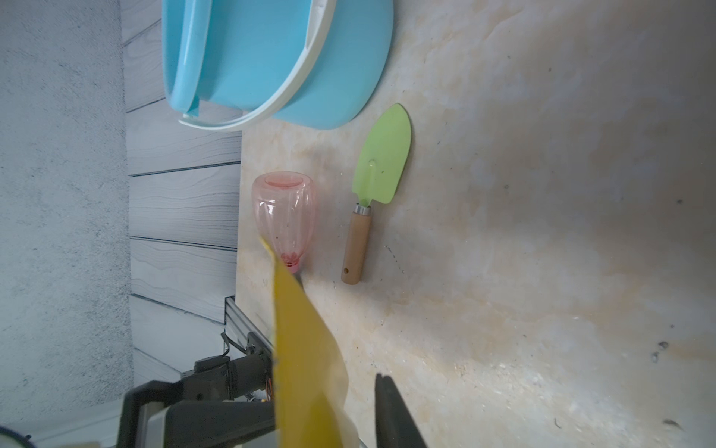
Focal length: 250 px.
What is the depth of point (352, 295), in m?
0.307
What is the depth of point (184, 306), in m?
0.639
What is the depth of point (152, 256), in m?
0.585
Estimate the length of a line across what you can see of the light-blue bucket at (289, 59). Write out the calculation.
True size ≈ 21.9 cm
Opposite edges: (163, 65), (383, 65)
Apparent size = 383 − 163 = 220 px
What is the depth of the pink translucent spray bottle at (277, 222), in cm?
31.5
